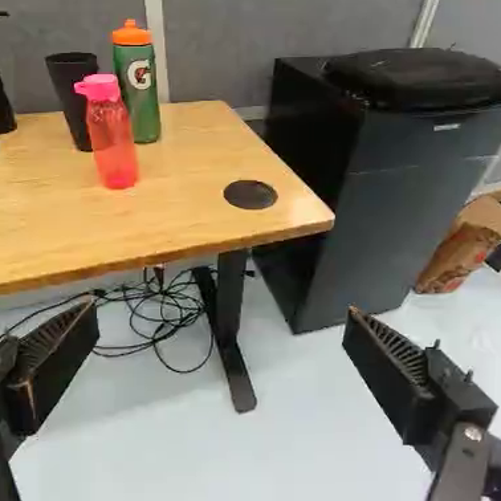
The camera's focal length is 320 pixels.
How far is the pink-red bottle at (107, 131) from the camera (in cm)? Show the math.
True span ~ 6.6 cm
Edge pixels: (90, 136), (130, 125)
Apparent span = sqrt((130 - 90)**2 + (136 - 125)**2) = 41 px
Depth = focal length * true span / apparent span = 320 * 6.6 / 41 = 51.5 cm
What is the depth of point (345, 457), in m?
0.87
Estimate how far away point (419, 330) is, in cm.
120.3
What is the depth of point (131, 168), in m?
0.56
